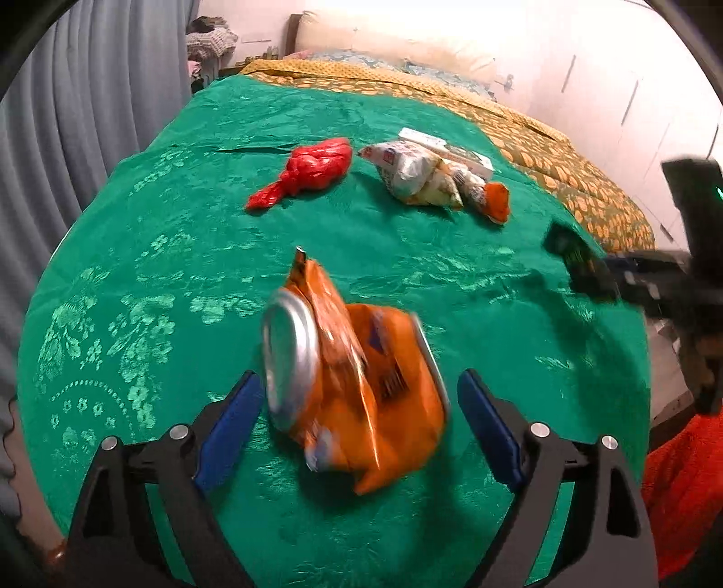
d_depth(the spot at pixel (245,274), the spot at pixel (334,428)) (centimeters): 7.2
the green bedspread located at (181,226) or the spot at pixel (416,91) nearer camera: green bedspread located at (181,226)
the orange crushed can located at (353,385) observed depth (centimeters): 9.2
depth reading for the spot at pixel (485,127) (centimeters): 63.4
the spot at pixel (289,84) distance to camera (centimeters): 61.5
